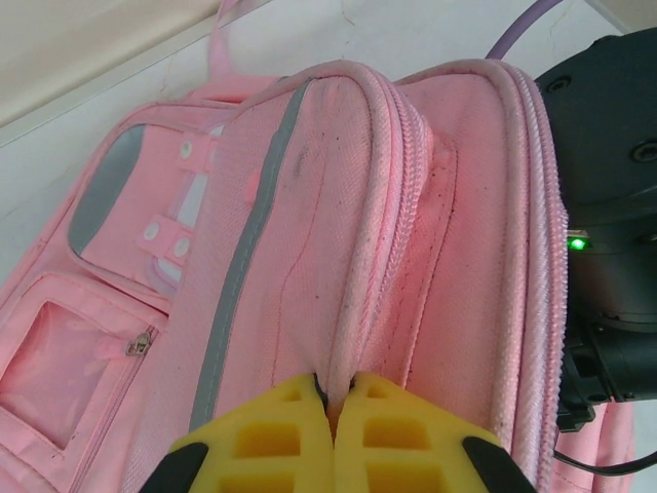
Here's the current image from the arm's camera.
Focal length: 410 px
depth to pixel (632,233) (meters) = 0.092
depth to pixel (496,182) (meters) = 0.099
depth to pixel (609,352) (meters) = 0.134
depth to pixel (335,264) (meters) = 0.093
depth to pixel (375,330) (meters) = 0.094
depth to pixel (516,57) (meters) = 0.439
